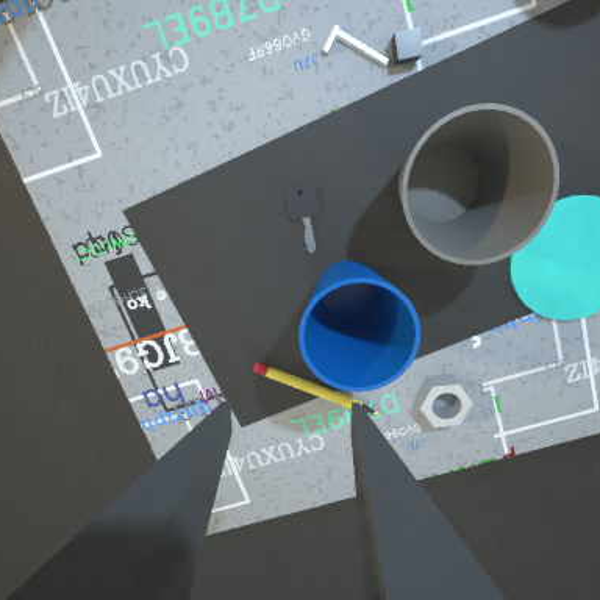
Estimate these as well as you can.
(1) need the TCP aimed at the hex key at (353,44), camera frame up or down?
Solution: Up
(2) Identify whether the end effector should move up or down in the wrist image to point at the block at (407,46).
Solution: Up
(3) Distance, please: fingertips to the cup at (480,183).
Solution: Around 10.2 inches
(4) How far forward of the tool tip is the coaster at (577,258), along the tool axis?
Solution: Around 8.5 inches
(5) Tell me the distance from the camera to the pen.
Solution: Around 14.9 inches
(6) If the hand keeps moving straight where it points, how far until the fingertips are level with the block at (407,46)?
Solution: Around 8.1 inches
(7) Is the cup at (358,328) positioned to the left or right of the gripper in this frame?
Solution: Right
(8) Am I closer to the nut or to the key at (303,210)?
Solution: The key
